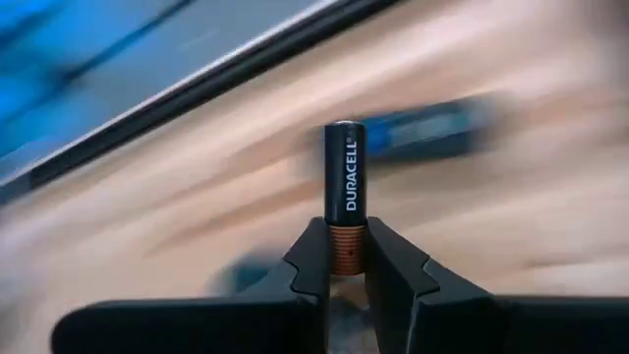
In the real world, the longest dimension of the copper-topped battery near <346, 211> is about 45 millimetres.
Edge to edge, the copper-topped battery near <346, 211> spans 12 millimetres.
